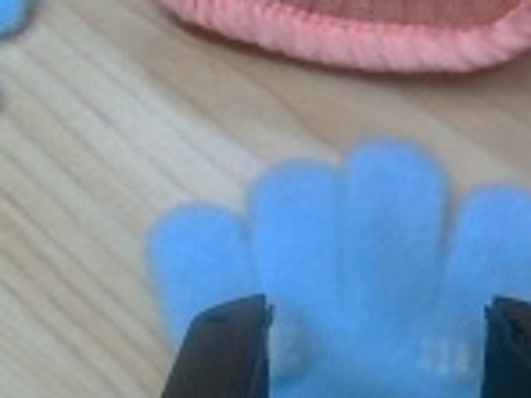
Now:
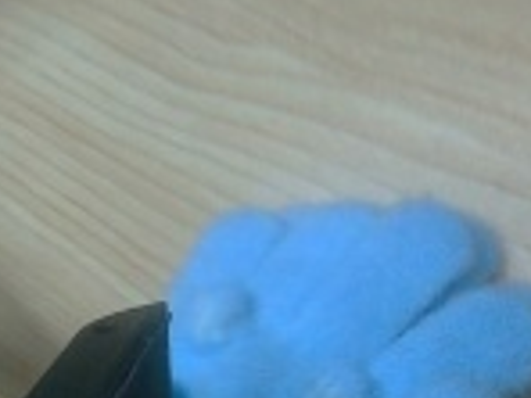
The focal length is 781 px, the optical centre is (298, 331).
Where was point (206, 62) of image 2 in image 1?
out of view
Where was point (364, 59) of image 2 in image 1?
out of view
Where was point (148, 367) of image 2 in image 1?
on the gripper
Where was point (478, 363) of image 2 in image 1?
out of view
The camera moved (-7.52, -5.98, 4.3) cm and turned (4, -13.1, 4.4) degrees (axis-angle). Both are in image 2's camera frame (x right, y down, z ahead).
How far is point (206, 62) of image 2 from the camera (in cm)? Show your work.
Match in image 1: out of view, so can't triangulate
Estimated depth ≈ 21.9 cm
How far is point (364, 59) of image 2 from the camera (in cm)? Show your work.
Match in image 1: out of view, so can't triangulate
Estimated depth ≈ 20.2 cm
